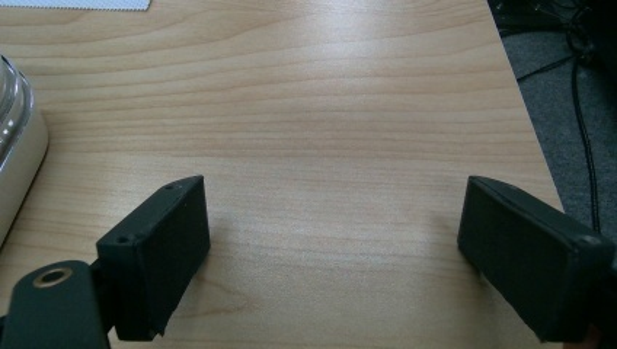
straight-line distance the surface at (527, 297) to the surface at (301, 237) (centimeters) = 6.0
depth to the surface at (527, 297) (centimeters) = 6.5
the surface at (467, 236) ↔ the surface at (505, 215) distance (centimeters) = 1.8
the surface at (361, 202) camera depth (centimeters) = 10.8
the surface at (505, 215) camera depth (centimeters) = 7.0
closest between the surface at (285, 122) and the surface at (301, 237) = surface at (301, 237)
the surface at (331, 307) depth value (centimeters) = 9.2
